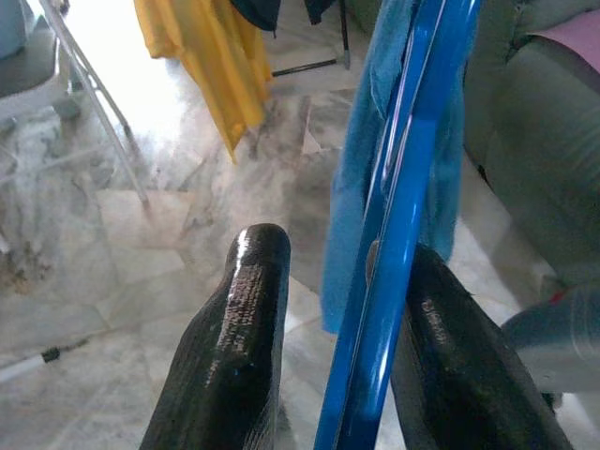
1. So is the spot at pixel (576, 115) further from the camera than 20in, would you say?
Yep
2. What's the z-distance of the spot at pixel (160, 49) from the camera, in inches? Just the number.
29.7
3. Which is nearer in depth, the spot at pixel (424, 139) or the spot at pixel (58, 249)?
spot at pixel (424, 139)
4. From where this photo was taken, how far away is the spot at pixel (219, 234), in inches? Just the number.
40.3
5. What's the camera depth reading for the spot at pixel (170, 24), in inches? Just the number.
28.8
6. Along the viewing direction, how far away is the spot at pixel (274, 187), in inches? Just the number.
43.6
